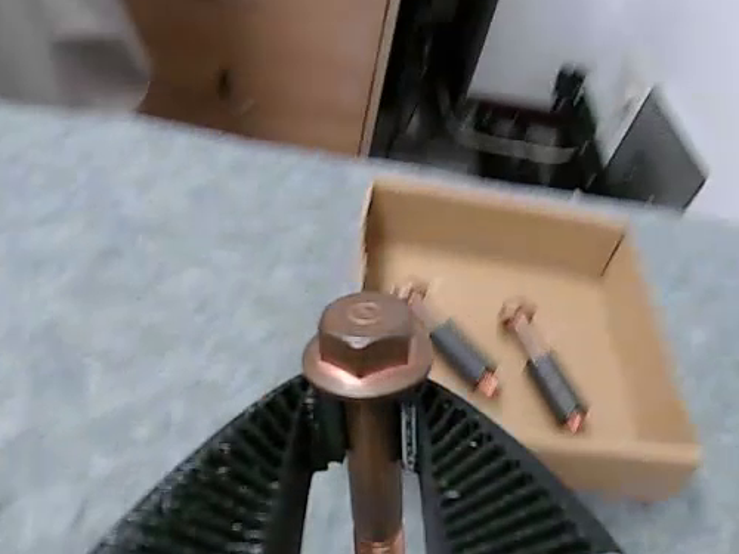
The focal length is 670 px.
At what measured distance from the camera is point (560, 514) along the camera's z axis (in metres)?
0.090

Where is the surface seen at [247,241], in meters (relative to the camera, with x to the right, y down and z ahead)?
(-0.075, -0.022, 0.413)

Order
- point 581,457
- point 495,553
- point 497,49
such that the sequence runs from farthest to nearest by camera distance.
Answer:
point 497,49 → point 581,457 → point 495,553

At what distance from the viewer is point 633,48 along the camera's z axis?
4.205ft

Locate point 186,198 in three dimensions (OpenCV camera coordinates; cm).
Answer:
(-11.8, -5.1, 43.8)

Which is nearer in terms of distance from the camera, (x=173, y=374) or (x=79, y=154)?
(x=173, y=374)

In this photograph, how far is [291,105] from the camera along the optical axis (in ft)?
3.525

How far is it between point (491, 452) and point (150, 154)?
42.0 cm

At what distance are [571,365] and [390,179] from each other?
0.475 ft

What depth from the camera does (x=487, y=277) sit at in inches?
15.73

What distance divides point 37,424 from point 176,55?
81.6 centimetres

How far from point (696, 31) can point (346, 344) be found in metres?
1.179

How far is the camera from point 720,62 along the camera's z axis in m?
1.022

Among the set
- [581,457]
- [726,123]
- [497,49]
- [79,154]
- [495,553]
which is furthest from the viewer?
[497,49]

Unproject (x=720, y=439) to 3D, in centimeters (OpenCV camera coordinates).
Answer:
(17.9, 8.3, 33.8)

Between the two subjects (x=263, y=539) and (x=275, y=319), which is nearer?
(x=263, y=539)

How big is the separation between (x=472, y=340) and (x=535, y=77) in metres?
1.293

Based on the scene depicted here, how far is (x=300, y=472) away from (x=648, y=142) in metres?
1.240

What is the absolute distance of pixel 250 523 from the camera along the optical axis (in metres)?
0.090

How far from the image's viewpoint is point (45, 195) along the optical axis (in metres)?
0.428

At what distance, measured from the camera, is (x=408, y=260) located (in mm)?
399

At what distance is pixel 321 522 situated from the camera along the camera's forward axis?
28.8 centimetres

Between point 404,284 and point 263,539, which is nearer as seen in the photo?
point 263,539
